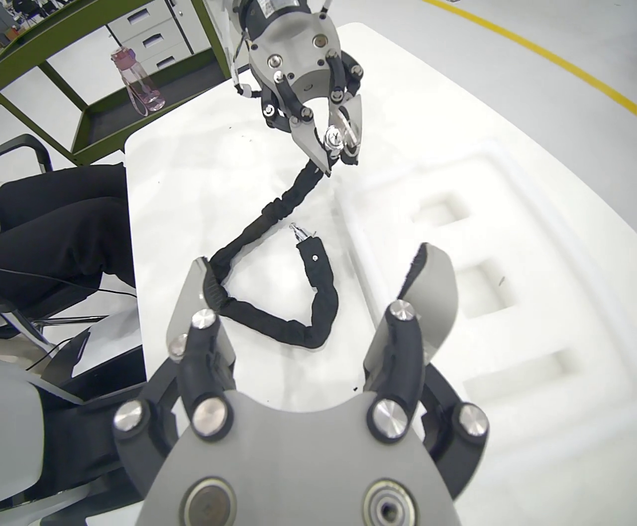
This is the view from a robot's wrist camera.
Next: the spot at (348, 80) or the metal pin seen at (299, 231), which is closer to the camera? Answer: the spot at (348, 80)
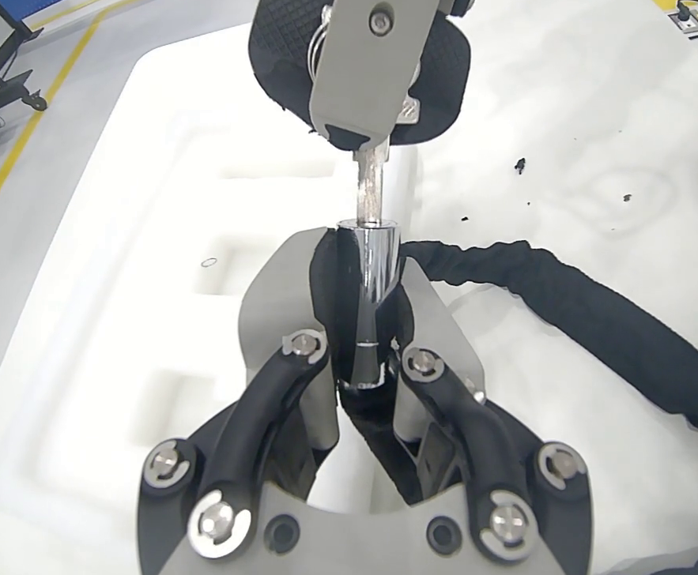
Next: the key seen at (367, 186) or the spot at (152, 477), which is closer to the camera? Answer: the spot at (152, 477)
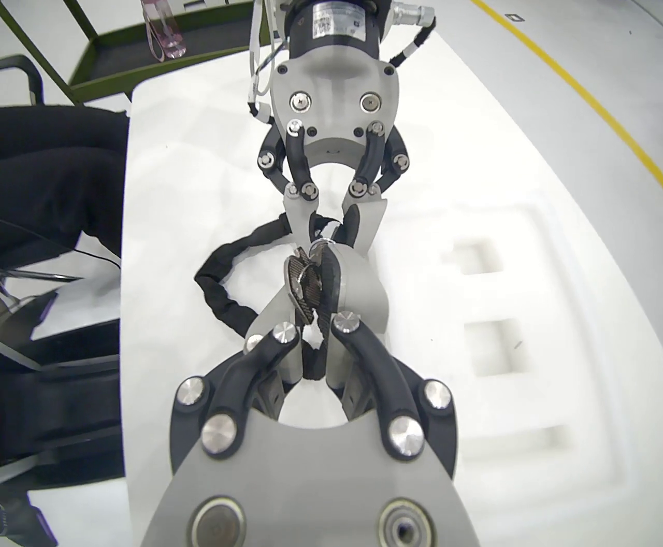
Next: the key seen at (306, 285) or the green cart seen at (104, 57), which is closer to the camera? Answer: the key
